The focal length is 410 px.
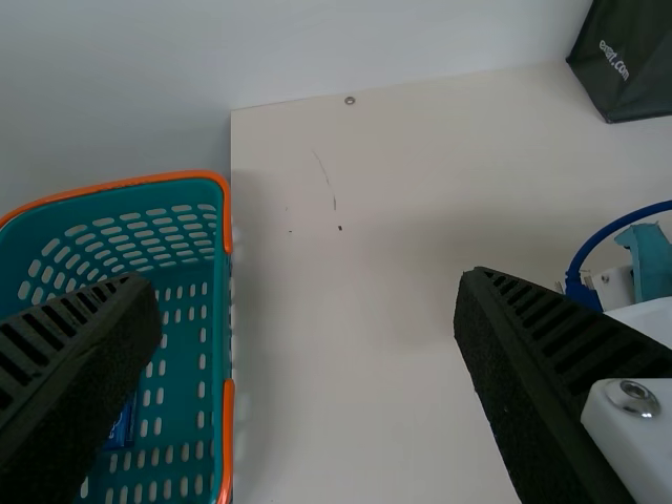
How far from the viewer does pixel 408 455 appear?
355 mm

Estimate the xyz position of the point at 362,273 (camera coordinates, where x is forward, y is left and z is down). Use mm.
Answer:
(443, -29, 30)

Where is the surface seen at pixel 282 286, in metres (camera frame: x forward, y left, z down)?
(0.445, 0.058, 0.044)

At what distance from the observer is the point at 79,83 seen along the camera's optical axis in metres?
0.511

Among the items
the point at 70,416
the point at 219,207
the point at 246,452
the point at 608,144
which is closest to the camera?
the point at 70,416

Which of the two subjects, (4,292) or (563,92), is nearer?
(4,292)

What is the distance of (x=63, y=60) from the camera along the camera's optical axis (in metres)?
0.483

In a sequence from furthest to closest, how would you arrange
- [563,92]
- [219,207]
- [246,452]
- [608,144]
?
[563,92], [608,144], [219,207], [246,452]

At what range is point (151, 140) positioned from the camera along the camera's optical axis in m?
0.606

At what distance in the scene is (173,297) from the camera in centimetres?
60.4

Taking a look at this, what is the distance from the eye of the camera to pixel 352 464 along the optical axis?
14.00 inches

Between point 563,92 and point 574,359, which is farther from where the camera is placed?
point 563,92

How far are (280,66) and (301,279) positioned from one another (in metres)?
0.283

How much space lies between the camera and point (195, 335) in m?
0.573

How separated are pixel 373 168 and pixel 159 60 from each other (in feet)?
0.967

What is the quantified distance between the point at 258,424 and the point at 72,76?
18.51 inches

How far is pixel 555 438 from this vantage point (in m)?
0.065

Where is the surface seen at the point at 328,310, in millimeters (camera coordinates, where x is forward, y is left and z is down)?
(427, 8, 67)

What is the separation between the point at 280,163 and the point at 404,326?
260mm

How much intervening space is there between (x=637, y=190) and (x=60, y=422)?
561 millimetres

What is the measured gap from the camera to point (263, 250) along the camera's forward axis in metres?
0.469

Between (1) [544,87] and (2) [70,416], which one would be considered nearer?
(2) [70,416]

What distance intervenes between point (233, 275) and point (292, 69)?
28.1 cm
